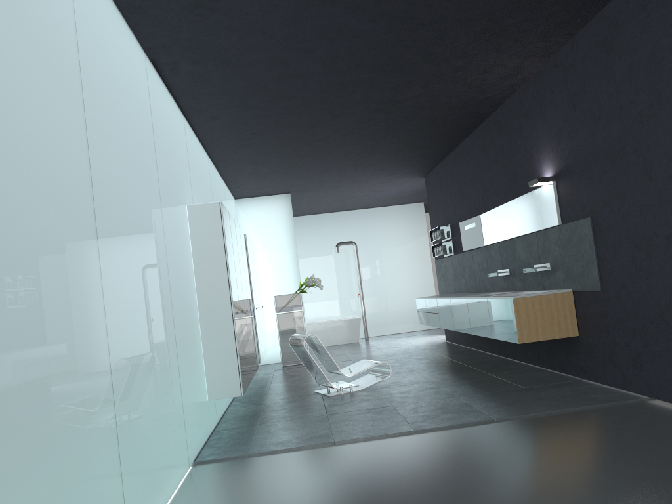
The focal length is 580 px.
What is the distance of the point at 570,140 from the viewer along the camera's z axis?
6.55 metres

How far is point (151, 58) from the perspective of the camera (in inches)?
216

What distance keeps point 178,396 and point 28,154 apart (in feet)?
9.68

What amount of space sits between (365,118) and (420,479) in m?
5.46

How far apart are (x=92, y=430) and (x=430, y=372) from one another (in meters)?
6.59

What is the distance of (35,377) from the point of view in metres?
2.41

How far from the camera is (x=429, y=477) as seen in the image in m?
4.17

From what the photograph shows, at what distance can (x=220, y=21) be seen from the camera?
496 centimetres

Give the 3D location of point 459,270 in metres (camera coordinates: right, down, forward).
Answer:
(2.43, 0.12, 11.44)

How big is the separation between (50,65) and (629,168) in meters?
4.94

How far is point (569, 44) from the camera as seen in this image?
6.32 metres

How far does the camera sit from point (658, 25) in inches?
191

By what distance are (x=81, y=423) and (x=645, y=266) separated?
495 cm

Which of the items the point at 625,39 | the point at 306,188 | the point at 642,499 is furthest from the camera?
the point at 306,188

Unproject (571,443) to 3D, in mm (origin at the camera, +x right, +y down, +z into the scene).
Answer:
(1845, 1401, 4563)

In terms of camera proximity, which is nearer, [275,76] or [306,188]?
[275,76]

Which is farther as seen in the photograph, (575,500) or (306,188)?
(306,188)

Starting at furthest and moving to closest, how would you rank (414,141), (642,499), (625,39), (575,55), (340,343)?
(340,343) > (414,141) > (575,55) > (625,39) > (642,499)

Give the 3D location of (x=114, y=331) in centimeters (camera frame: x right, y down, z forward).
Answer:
(-134, 40, 352)

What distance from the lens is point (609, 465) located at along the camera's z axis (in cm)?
396

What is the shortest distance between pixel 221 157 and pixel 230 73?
3.44 m

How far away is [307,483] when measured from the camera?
4376mm

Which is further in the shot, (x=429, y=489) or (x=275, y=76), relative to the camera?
(x=275, y=76)
